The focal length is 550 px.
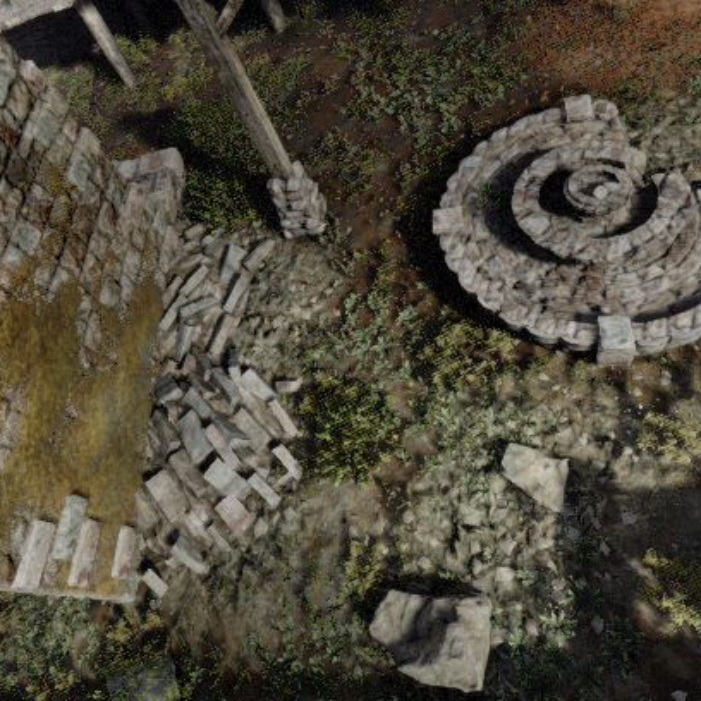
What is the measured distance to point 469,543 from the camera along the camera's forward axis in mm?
7256

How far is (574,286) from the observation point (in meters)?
7.67

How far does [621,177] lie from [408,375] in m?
3.80

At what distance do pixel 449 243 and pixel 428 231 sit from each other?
95 cm

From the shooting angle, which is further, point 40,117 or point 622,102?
point 622,102

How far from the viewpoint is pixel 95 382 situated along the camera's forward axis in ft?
24.4

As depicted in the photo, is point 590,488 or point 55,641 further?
point 55,641

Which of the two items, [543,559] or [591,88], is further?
[591,88]

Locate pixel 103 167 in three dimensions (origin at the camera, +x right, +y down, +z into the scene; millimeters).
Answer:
(-3852, -2854, 7820)

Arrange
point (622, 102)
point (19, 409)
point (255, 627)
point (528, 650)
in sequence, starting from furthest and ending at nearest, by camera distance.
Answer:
point (622, 102), point (255, 627), point (528, 650), point (19, 409)

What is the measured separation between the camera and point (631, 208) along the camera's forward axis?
302 inches

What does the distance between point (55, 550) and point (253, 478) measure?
267 centimetres

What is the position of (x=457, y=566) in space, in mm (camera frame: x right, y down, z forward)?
(1197, 2495, 7242)

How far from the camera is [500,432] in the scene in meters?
7.65

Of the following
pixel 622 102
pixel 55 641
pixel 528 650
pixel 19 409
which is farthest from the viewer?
pixel 622 102

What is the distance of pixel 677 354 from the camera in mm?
7399

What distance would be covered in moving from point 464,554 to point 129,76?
13244 mm

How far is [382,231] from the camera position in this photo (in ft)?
30.6

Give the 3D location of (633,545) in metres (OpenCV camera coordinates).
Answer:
(2.99, 2.04, 6.87)

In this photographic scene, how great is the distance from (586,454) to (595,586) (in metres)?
1.41

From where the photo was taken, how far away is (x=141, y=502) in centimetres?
822

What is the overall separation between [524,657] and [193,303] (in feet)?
21.4

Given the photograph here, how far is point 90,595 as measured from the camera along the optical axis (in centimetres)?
729
